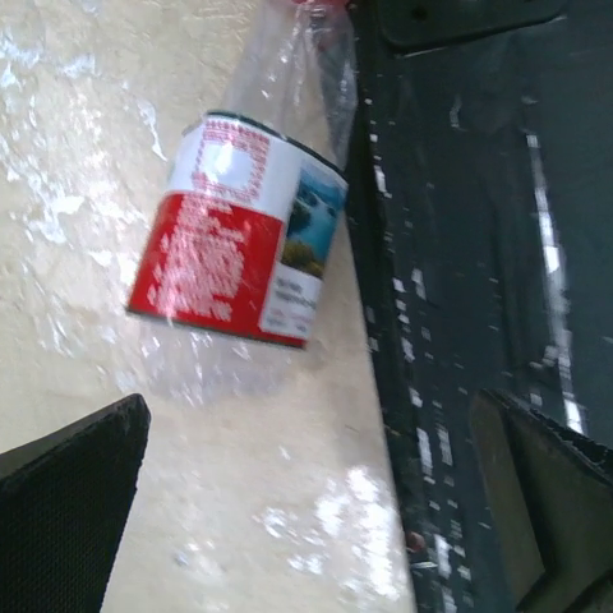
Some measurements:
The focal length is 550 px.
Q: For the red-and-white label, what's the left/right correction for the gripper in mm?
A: left: 22
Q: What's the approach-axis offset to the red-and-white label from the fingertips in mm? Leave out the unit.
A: 54
